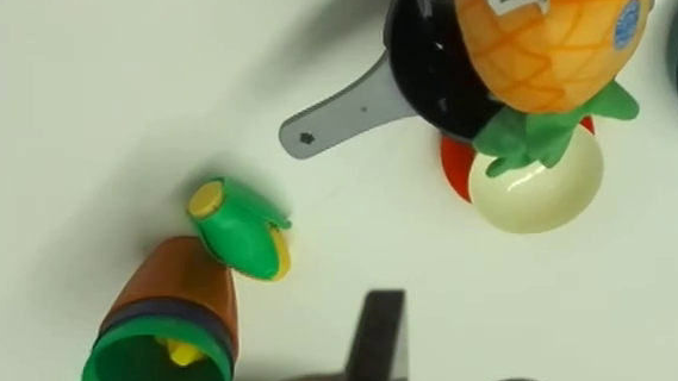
The spot at column 129, row 328 is it farther from camera than the spot at column 633, row 26? Answer yes or no. Yes
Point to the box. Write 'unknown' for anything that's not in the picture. unknown
I'd like the distance from the camera to the cream bowl. Give it in centimetres. Leave out the unit. Write 'unknown' for anything that's not in the picture. 51.1
Which sits in front relative to the camera, the small black pot or the spot at column 663, row 32? Write 'unknown' for anything that's not in the picture. small black pot
